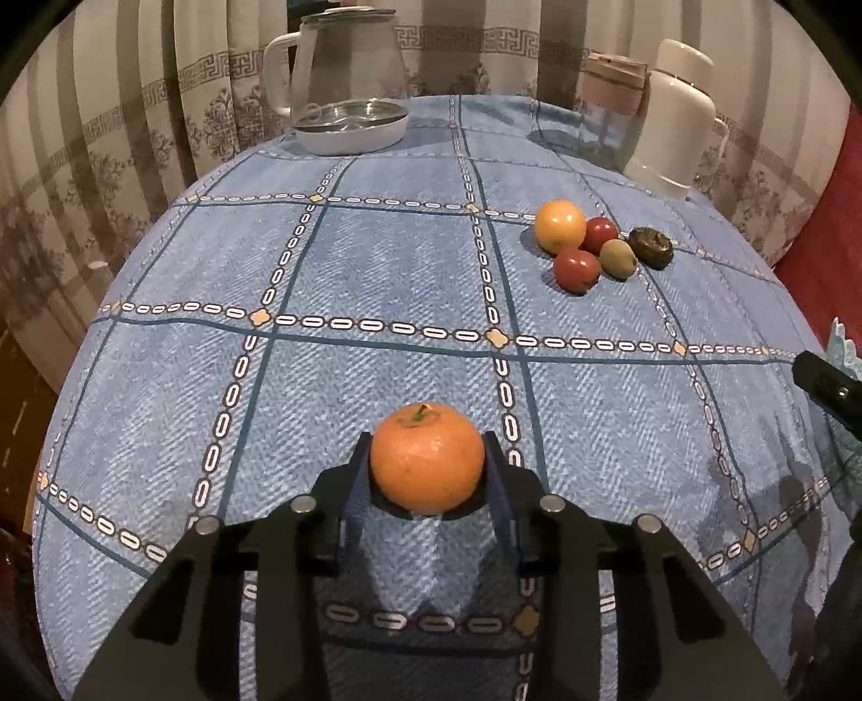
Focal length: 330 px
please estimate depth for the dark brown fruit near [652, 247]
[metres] 0.212
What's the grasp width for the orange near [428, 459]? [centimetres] 3.7
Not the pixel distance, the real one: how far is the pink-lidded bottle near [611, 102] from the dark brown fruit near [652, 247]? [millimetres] 256
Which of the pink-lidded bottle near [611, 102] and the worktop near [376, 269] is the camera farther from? pink-lidded bottle
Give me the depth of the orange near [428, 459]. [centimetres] 9.5
